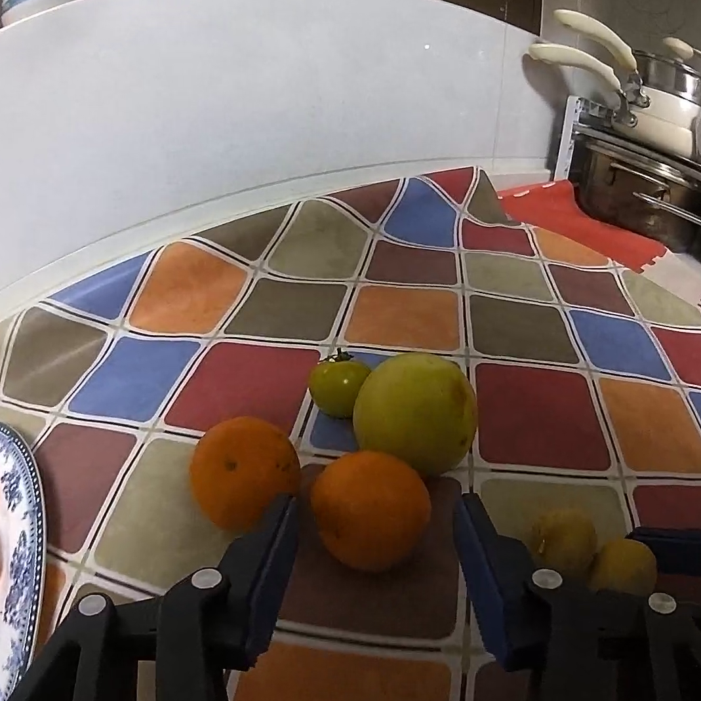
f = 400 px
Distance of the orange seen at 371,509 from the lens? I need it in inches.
4.6 in
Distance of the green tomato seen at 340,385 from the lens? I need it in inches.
6.8 in
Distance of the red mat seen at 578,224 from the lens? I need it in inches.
16.0 in
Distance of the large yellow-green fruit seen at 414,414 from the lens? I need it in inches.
5.4 in
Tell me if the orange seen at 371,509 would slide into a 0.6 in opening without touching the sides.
no
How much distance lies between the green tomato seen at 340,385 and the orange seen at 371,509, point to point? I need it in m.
0.069 m
